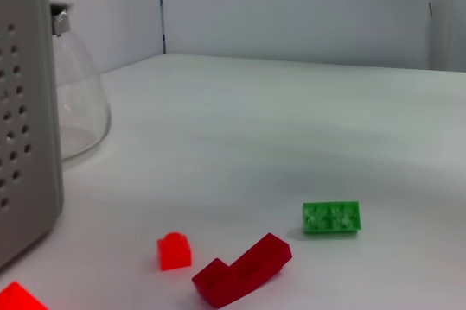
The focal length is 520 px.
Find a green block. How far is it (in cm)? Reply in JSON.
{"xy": [323, 217], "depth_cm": 30.0}
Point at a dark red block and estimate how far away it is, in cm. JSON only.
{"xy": [221, 284], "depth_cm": 23.8}
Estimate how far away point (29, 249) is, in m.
0.290
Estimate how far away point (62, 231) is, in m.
0.309
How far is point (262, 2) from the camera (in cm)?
76.1
